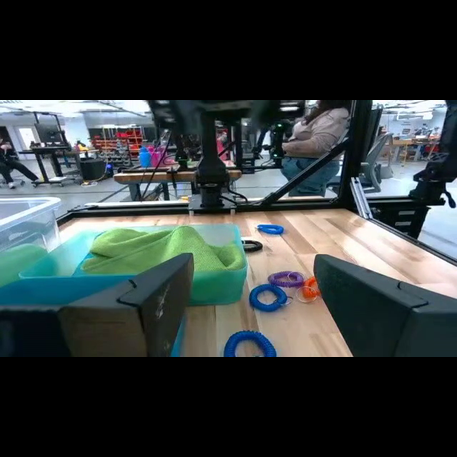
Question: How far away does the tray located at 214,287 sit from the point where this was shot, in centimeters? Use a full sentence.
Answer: The camera is separated from the tray located at 214,287 by 29.0 cm.

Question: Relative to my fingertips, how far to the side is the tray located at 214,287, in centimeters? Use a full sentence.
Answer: The left/right displacement of the tray located at 214,287 relative to the tool tip is 3.1 cm to the left.

